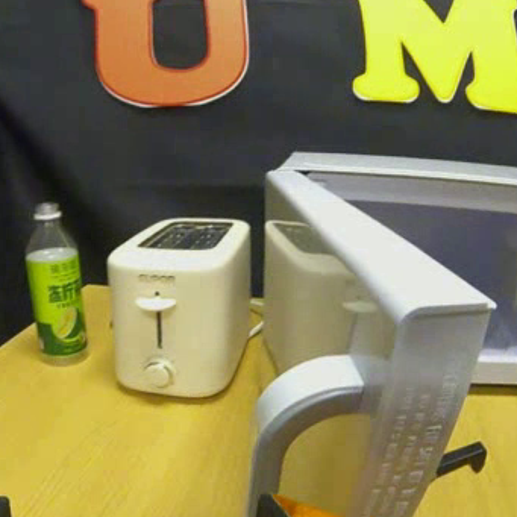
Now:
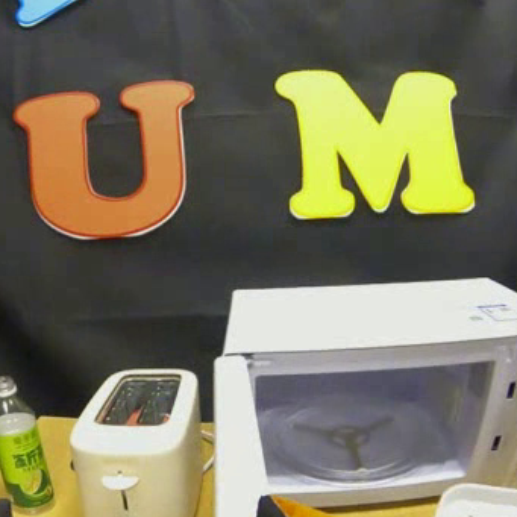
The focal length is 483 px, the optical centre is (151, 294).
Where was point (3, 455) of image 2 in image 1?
[38, 288]
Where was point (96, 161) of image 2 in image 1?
[160, 37]
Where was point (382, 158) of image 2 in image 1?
[446, 52]
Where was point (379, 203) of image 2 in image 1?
[444, 94]
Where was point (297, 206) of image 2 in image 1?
[361, 87]
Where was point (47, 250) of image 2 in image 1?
[107, 118]
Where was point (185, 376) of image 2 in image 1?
[237, 224]
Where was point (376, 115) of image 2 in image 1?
[440, 15]
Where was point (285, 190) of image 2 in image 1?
[349, 71]
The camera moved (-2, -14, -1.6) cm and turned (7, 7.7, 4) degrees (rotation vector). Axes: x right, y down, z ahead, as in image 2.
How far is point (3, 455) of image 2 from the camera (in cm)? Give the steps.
Same point in image 1: (38, 288)
Lens distortion: too large to triangulate
Estimated depth ≈ 50.3 cm
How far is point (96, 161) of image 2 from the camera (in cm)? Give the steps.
Same point in image 1: (160, 37)
Lens distortion: too large to triangulate
Estimated depth ≈ 77.1 cm
